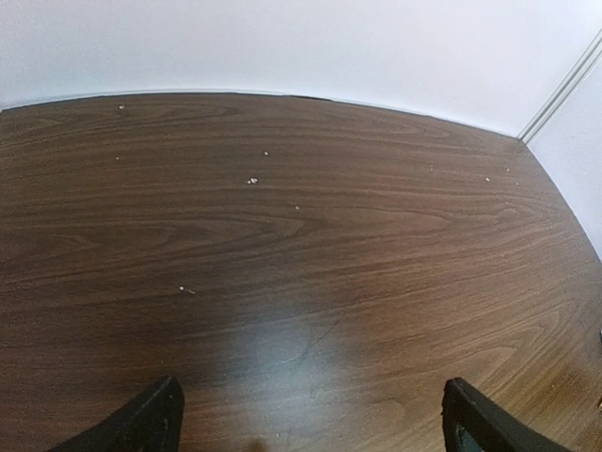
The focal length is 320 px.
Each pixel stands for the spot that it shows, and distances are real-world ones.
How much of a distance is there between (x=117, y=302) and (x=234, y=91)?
1.112 ft

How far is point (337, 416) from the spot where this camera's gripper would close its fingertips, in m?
0.160

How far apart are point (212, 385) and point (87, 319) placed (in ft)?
0.372

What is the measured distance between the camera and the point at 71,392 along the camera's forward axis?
0.171 m

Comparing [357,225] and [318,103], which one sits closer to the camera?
[357,225]

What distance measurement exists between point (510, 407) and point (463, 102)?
22.62 inches

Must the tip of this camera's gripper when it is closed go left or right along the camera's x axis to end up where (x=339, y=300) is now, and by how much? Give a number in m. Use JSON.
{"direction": "right", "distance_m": 0.026}

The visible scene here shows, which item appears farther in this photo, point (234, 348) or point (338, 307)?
point (338, 307)

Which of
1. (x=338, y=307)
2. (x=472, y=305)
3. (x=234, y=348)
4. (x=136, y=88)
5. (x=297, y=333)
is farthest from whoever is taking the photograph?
(x=136, y=88)

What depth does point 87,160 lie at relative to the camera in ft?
0.932

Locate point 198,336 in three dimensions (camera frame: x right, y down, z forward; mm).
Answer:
(-86, 79, 229)

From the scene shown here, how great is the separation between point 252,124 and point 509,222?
1.376 ft

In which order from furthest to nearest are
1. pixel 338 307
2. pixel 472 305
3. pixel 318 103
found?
pixel 318 103 → pixel 472 305 → pixel 338 307

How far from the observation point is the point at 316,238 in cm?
31.4

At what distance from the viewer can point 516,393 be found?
10.86 inches

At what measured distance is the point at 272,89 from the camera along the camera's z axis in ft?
1.500

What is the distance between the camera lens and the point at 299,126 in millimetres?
409

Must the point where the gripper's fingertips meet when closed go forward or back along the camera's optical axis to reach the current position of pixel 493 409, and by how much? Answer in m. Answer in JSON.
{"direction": "back", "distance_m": 0.026}

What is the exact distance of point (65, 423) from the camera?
156 mm

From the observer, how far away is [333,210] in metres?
0.342

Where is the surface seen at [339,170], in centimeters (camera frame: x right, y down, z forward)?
(3.7, -7.9, 38.1)

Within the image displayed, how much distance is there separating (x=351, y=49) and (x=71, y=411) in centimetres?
55.2

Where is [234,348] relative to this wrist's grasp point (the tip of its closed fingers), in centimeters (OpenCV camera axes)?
(-5.9, 3.6, 14.0)

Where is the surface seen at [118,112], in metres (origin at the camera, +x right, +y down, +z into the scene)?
(-0.245, -0.157, 0.335)

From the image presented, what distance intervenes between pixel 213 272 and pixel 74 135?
253 mm

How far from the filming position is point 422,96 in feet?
1.782
